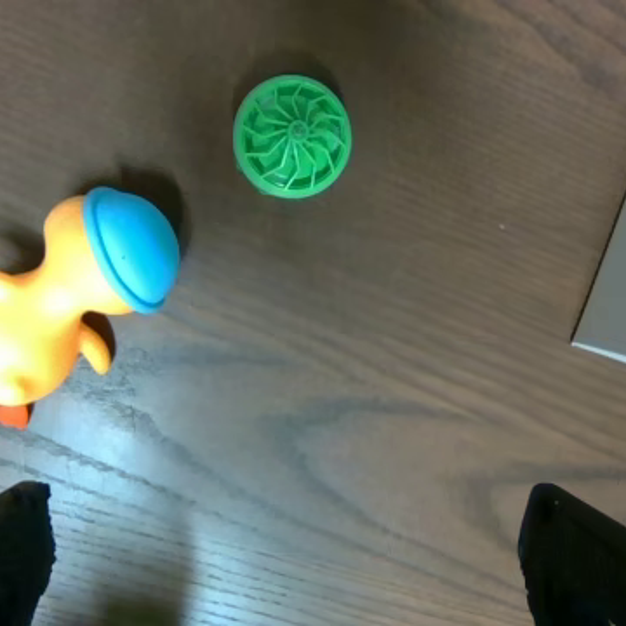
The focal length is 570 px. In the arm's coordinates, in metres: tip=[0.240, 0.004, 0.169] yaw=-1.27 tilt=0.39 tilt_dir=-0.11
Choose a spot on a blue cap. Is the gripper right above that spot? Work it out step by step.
Blue cap: pixel (129, 232)
Spot straight below the gripper: (215, 346)
Error right in the image ≈ -0.035 m
Error up in the image ≈ 0.053 m
Image right, in the arm's axes = (cos(yaw), sin(yaw)) = (cos(-1.27), sin(-1.27)) = (0.296, -0.955)
Image up, in the arm's axes = (-sin(yaw), cos(yaw)) = (0.955, 0.296)
Move = error right · image right + error up · image up = -0.035 · (0.296, -0.955) + 0.053 · (0.955, 0.296) = (0.040, 0.049) m
Target = tip + move = (0.240, 0.004) + (0.040, 0.049) = (0.280, 0.053) m
Length of the move = √(0.040² + 0.049²) = 0.063 m
Lined up (within 0.02 m)? 0.063 ≥ 0.02, so no
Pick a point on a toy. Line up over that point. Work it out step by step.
Toy: pixel (106, 272)
Spot straight below the gripper: (215, 346)
Error right in the image ≈ -0.043 m
Error up in the image ≈ 0.037 m
Image right, in the arm's axes = (cos(yaw), sin(yaw)) = (cos(-1.27), sin(-1.27)) = (0.296, -0.955)
Image up, in the arm's axes = (-sin(yaw), cos(yaw)) = (0.955, 0.296)
Move = error right · image right + error up · image up = -0.043 · (0.296, -0.955) + 0.037 · (0.955, 0.296) = (0.023, 0.052) m
Target = tip + move = (0.240, 0.004) + (0.023, 0.052) = (0.263, 0.056) m
Length of the move = √(0.023² + 0.052²) = 0.057 m
Lined up before moving (within 0.02 m)? 0.057 ≥ 0.02, so no
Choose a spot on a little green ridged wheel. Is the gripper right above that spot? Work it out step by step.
Little green ridged wheel: pixel (293, 133)
Spot straight below the gripper: (215, 346)
Error right in the image ≈ 0.032 m
Error up in the image ≈ 0.096 m
Image right, in the arm's axes = (cos(yaw), sin(yaw)) = (cos(-1.27), sin(-1.27)) = (0.296, -0.955)
Image up, in the arm's axes = (-sin(yaw), cos(yaw)) = (0.955, 0.296)
Move = error right · image right + error up · image up = 0.032 · (0.296, -0.955) + 0.096 · (0.955, 0.296) = (0.101, -0.002) m
Target = tip + move = (0.240, 0.004) + (0.101, -0.002) = (0.341, 0.002) m
Length of the move = √(0.101² + (-0.002)²) = 0.101 m
Lined up (within 0.02 m)? 0.101 ≥ 0.02, so no
